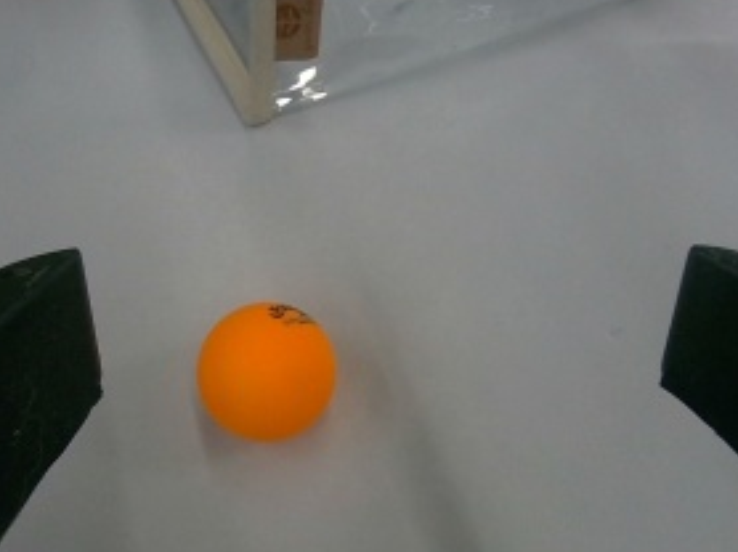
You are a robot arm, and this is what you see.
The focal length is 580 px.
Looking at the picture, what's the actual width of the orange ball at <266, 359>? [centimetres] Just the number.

3.8

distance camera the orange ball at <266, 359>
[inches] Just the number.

6.1

